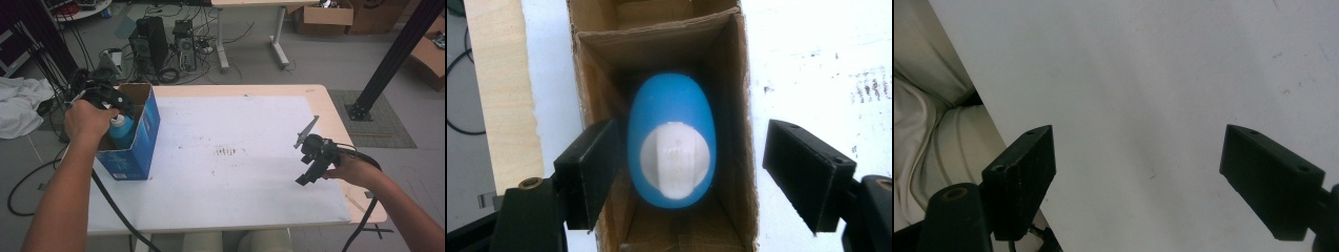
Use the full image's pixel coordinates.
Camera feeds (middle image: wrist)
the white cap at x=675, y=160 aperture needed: 1.2 inches
